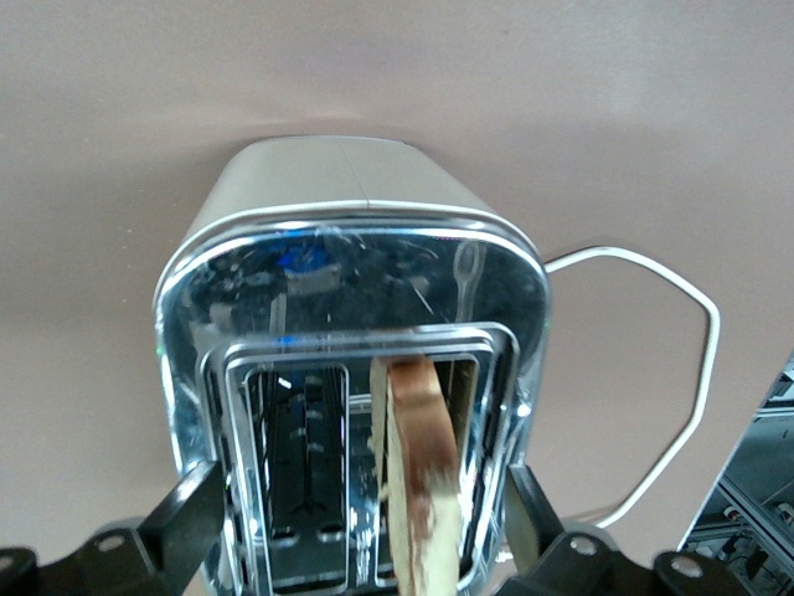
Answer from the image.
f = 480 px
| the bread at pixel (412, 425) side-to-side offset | 15 mm to the right. |
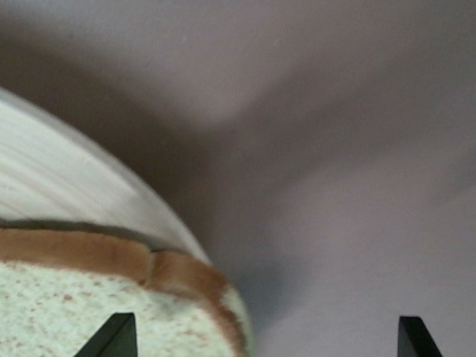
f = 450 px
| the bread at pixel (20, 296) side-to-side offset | 98 mm to the left. |
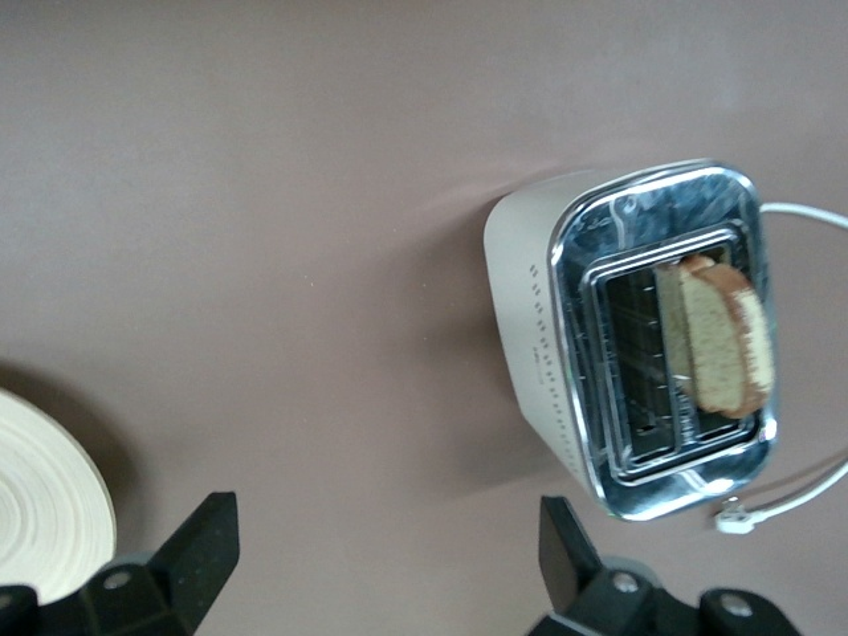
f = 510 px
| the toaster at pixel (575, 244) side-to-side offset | 104 mm to the right. |
